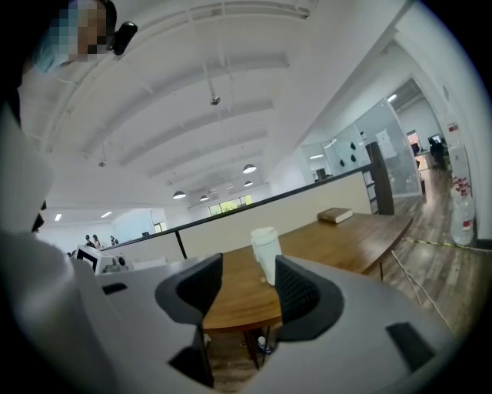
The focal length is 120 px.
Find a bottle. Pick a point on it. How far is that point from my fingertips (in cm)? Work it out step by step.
Where the fingertips would meet: pixel (240, 251), depth ≈ 10.7 cm
Bottle: pixel (267, 253), depth ≈ 31.3 cm
Forward = object depth - fingertip depth = 31.3 - 10.7 = 20.6 cm
Right of the fingertips ≈ 6.2 cm
Down from the fingertips ≈ 11.0 cm
Distance = sqrt(forward^2 + right^2 + down^2) = sqrt(20.6^2 + 6.2^2 + 11.0^2) = 24.2 cm
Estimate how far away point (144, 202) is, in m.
4.036
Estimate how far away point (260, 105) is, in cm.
283.3
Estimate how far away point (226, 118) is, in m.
2.958
